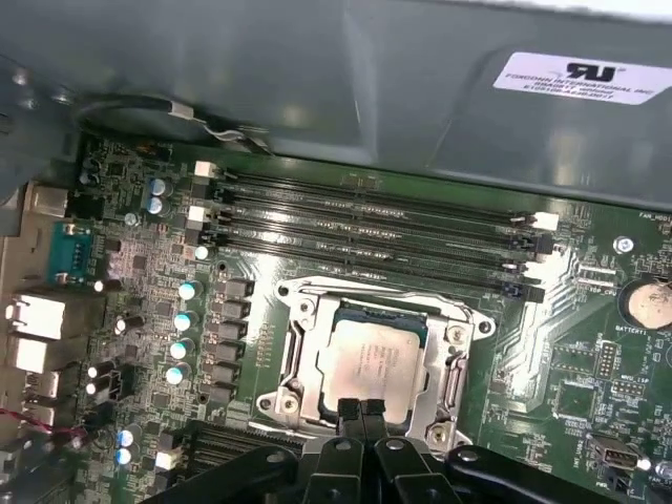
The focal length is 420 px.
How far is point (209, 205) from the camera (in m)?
0.188
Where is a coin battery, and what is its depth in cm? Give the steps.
Pixel: (651, 305)
Edge pixels: (649, 284), (649, 328)
Apparent span = 328 - 284 = 44 px
Physical span ≈ 1.9 cm
Depth = focal length · physical span / apparent span = 420 · 1.9 / 44 = 18.1 cm
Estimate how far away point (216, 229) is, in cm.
19.5
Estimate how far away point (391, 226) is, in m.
0.192
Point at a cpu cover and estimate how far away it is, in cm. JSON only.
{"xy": [299, 336], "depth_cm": 19.4}
